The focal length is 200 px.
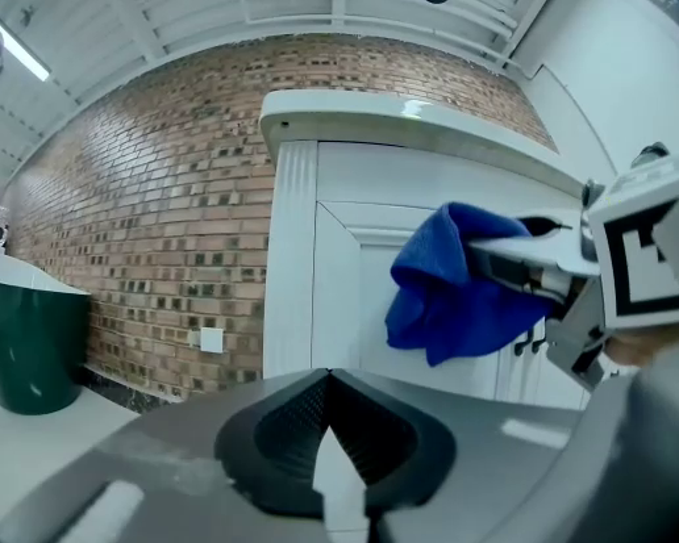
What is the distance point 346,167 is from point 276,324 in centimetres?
19.6

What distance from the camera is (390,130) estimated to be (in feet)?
0.695

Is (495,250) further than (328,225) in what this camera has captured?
No

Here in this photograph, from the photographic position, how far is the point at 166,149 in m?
0.705

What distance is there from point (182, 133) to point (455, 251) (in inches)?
50.49

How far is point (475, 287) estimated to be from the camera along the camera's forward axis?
15.9cm

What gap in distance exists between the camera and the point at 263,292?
2.121ft

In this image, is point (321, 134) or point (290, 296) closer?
point (290, 296)

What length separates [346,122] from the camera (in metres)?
0.202

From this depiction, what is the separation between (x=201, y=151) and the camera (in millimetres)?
713

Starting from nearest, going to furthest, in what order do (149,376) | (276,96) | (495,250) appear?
(495,250) → (276,96) → (149,376)

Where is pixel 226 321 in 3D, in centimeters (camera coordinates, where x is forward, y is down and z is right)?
(62.0, 17.7, -39.0)

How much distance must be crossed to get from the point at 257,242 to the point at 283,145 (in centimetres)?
50.6

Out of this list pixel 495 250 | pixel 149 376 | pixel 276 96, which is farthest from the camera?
pixel 149 376

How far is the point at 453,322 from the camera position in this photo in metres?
0.166

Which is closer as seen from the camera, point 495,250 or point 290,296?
point 495,250

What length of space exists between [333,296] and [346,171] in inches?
5.84

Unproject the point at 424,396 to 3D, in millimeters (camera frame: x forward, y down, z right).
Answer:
(73, 52, 36)

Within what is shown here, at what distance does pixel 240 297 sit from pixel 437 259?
65.4 cm

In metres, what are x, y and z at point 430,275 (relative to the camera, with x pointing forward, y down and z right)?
(0.143, 0.003, 0.068)

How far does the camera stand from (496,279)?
0.451 feet

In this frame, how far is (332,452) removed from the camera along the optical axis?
17.5 cm

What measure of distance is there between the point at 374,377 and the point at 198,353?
2.511 feet
